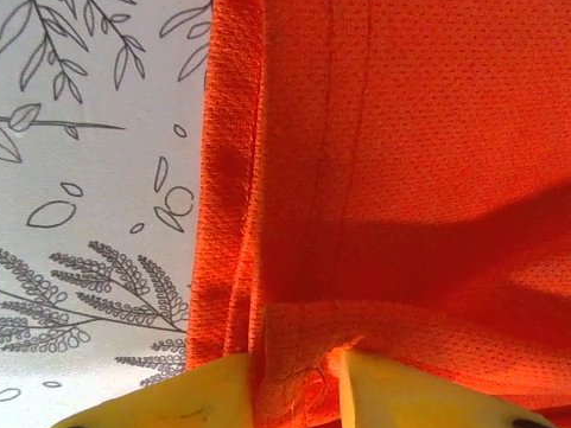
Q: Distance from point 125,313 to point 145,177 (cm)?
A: 3.0 cm
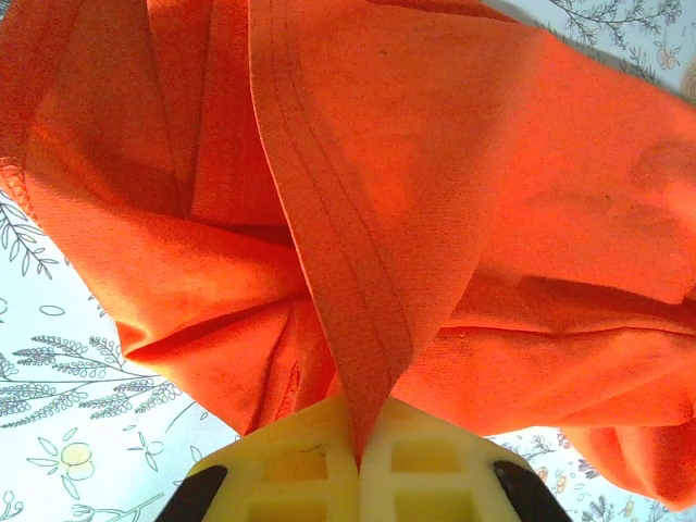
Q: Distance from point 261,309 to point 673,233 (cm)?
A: 25.6 cm
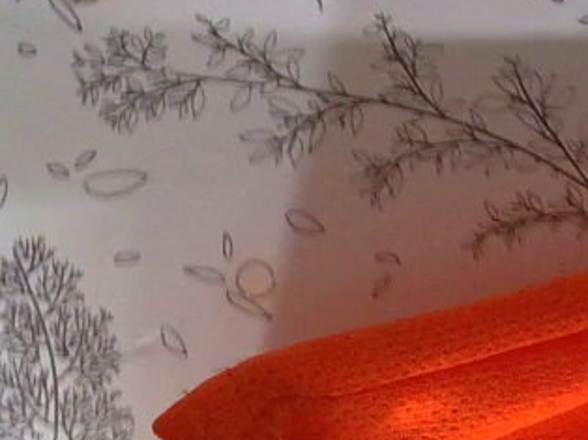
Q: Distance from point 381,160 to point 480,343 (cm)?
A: 4.0 cm
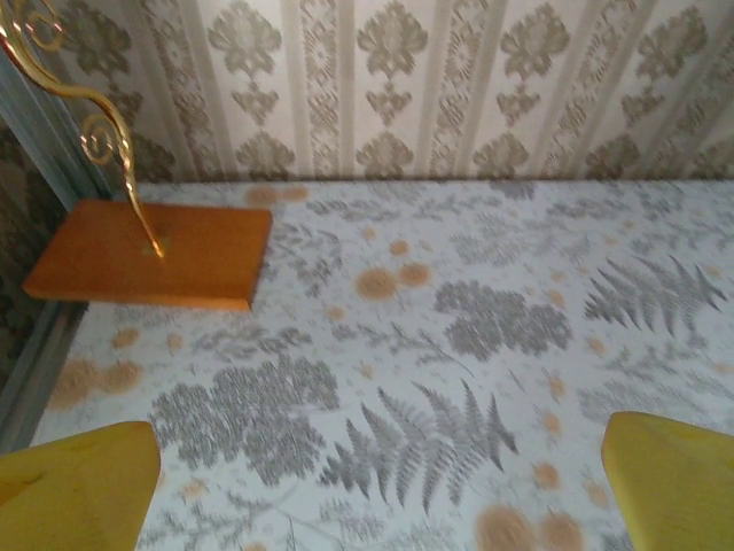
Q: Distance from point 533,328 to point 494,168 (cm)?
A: 22.7 cm
